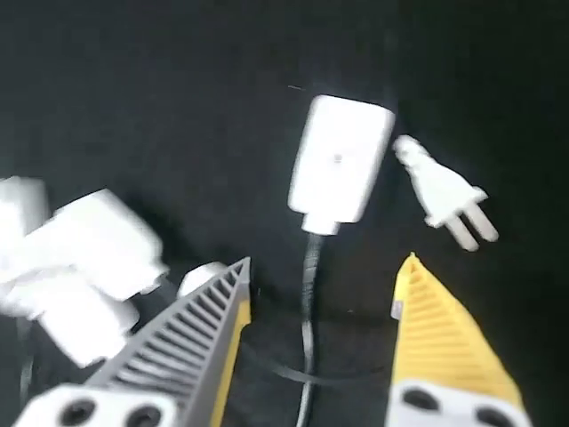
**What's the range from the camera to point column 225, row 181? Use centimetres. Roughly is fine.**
20 cm

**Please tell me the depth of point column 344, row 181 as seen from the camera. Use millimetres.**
164 mm

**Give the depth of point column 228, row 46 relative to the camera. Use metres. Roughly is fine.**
0.20 m

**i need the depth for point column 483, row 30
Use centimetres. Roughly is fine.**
17 cm

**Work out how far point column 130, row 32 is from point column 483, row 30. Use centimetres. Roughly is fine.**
17 cm

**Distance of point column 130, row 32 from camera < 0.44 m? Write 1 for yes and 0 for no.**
1

